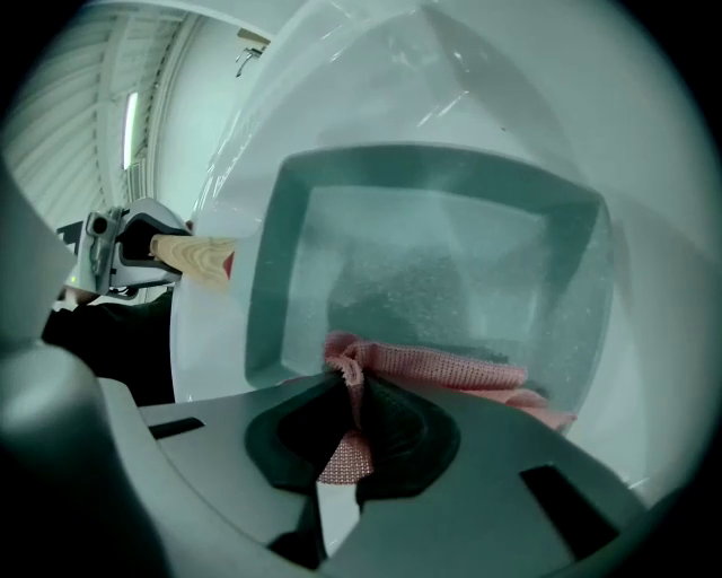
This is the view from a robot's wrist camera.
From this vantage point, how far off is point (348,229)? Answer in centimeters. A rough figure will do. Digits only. 12
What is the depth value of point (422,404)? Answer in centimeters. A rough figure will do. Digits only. 6
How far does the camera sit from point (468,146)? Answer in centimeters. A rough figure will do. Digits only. 10
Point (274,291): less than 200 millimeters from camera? Yes
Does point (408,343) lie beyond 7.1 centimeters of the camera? Yes
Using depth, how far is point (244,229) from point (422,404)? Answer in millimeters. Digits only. 215
